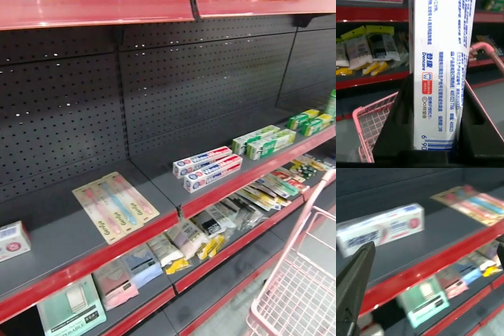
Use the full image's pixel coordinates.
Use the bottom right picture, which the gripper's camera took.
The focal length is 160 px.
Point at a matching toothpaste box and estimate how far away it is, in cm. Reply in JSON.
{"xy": [379, 227], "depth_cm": 34.7}
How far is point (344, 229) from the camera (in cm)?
32.6
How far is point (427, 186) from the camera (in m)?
0.614
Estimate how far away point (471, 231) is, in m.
0.398
